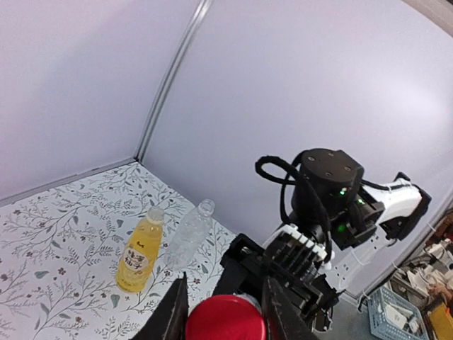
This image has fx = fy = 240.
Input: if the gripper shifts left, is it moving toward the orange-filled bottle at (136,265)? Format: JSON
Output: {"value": true}
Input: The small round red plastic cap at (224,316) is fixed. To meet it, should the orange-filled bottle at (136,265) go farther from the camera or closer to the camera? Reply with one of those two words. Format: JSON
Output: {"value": "closer"}
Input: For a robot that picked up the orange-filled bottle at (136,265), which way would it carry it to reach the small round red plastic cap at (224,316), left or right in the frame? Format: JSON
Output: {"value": "right"}
